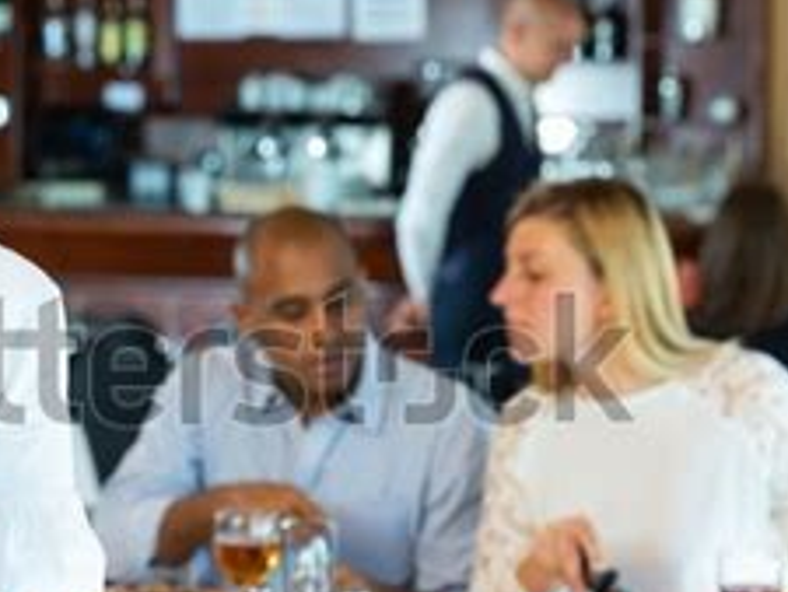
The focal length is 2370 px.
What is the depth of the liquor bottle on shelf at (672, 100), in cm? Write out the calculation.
Endpoints: (673, 71), (671, 124)
True span ≈ 17.1 cm
Span in the image = √((673 - 671)² + (124 - 71)²) = 53 px
Depth = focal length · true span / span in the image = 2370 · 17.1 / 53 = 764.7 cm
